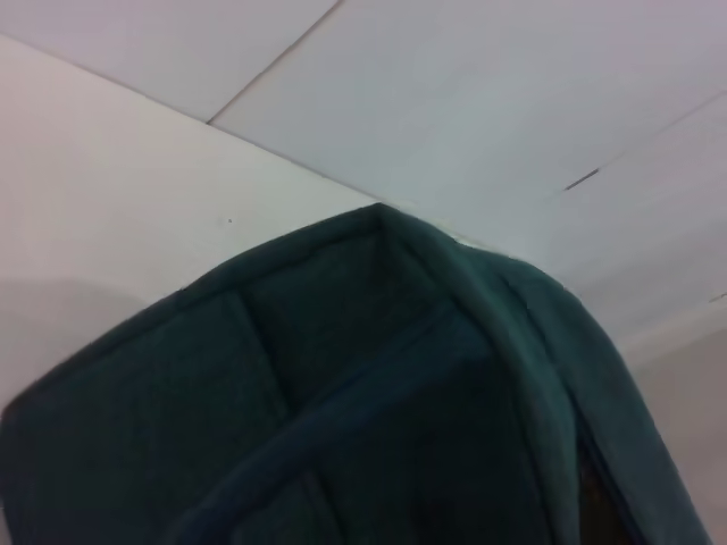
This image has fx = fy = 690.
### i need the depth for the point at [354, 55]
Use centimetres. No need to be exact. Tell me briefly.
In camera coordinates, the point at [354, 55] has a depth of 44 cm.

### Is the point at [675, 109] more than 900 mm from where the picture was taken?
No.

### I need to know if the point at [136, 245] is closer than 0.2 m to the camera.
No.

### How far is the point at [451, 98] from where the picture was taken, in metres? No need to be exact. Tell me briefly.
Measured from the camera, the point at [451, 98] is 0.51 m away.

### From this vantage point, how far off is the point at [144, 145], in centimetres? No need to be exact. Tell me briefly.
In this image, the depth of the point at [144, 145] is roughly 40 cm.

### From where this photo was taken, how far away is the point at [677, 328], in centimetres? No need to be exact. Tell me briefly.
In camera coordinates, the point at [677, 328] has a depth of 139 cm.

